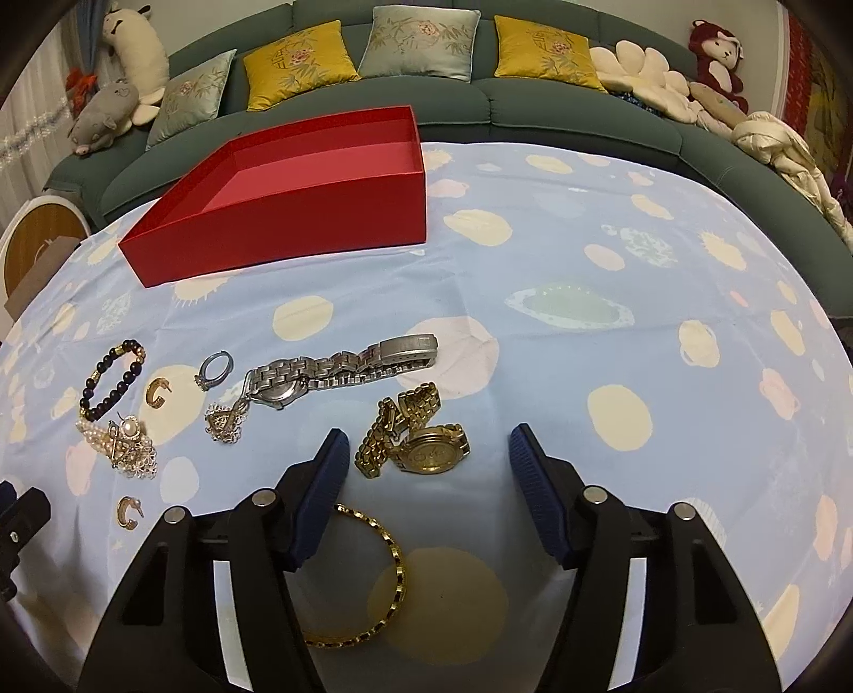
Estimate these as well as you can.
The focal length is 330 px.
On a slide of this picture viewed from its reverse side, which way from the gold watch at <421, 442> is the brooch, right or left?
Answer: right
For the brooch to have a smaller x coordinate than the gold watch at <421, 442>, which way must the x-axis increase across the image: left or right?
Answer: right
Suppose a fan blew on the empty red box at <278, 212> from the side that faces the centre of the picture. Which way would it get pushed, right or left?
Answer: left
